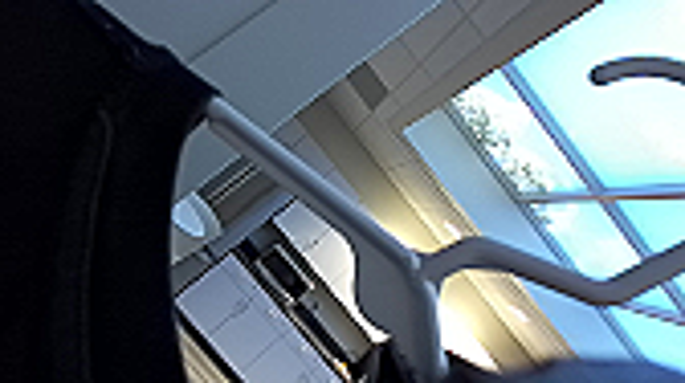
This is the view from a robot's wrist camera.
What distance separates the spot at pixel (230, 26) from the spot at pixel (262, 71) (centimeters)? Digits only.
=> 5.0
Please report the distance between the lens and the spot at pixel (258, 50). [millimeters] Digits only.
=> 356
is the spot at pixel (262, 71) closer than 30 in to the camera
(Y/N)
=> Y
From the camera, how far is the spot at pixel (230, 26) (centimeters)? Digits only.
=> 34.9
